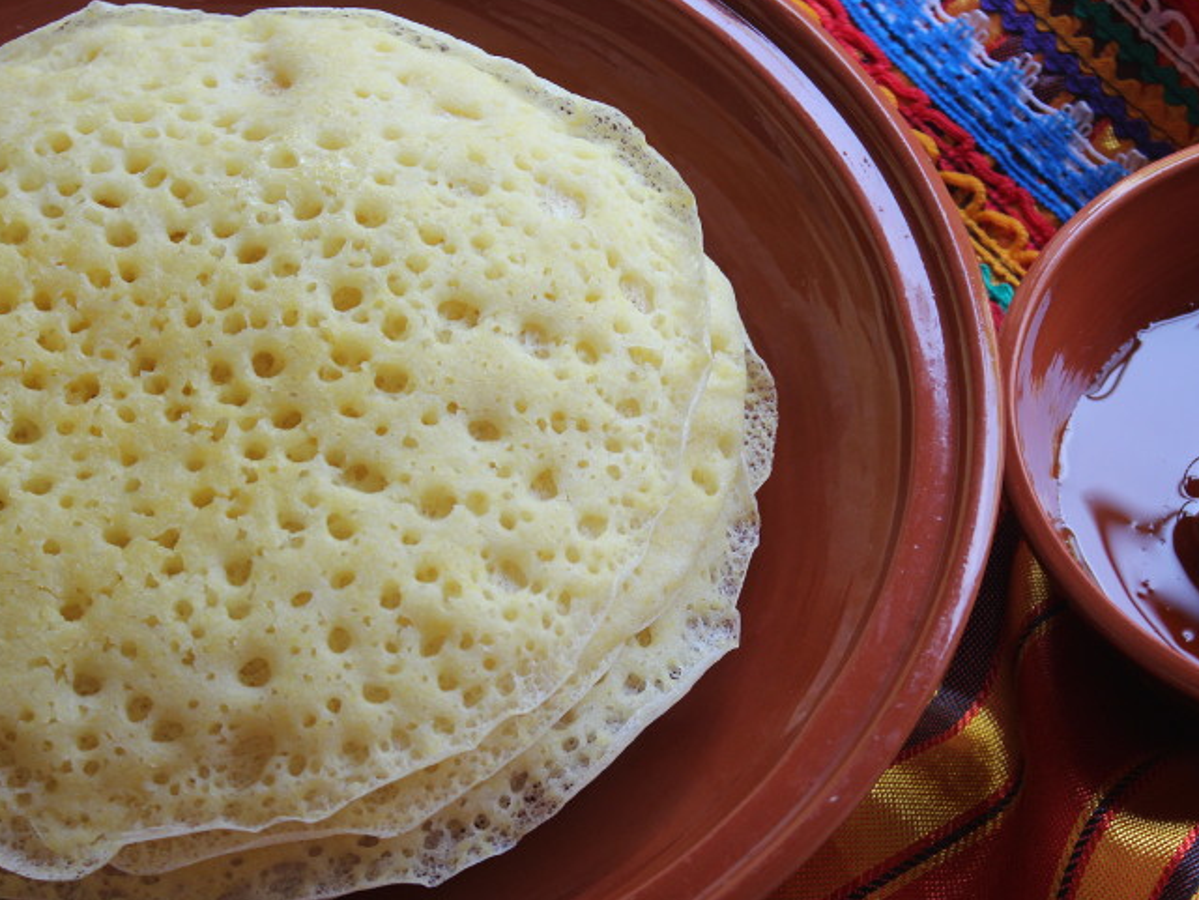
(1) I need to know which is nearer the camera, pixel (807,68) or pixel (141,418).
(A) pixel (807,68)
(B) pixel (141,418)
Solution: B
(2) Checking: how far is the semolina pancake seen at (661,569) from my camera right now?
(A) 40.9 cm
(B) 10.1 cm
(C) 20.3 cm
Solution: A
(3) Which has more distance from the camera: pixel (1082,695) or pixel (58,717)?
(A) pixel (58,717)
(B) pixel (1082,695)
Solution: B
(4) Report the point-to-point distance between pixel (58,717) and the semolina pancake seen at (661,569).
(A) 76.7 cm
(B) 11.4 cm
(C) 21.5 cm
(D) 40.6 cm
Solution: B
